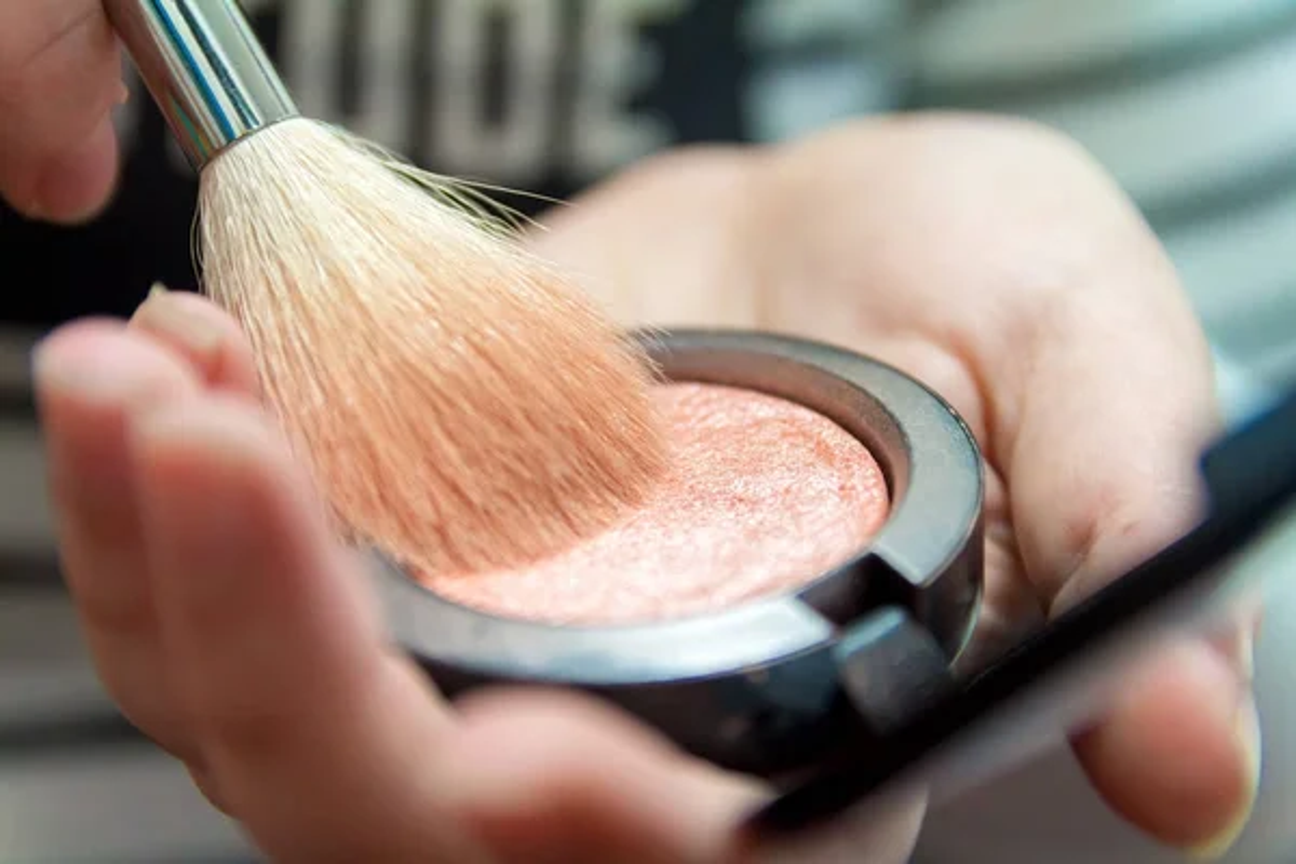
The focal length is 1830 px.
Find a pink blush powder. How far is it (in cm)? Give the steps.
Position in the image: (707, 519)
Edge pixels: (443, 597), (867, 450)
Size in pixels = √((867 - 443)² + (597 - 450)²) = 449 px
True size ≈ 4.5 cm
Distance from the camera = focal length × true size / size in pixels = 1830 × 4.5 / 449 = 18.3 cm
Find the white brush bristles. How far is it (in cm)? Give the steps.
Position in the image: (424, 357)
Edge pixels: (221, 154), (601, 525)
Size in pixels = √((601 - 221)² + (525 - 154)²) = 531 px
True size ≈ 5.3 cm
Distance from the camera = focal length × true size / size in pixels = 1830 × 5.3 / 531 = 18.3 cm
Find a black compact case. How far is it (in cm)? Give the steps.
Position in the image: (774, 642)
Edge pixels: (450, 694), (981, 500)
Size in pixels = √((981 - 450)² + (694 - 500)²) = 565 px
True size ≈ 4.9 cm
Distance from the camera = focal length × true size / size in pixels = 1830 × 4.9 / 565 = 15.9 cm
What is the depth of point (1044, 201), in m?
0.242
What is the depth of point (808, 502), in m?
0.186
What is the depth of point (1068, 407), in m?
0.199
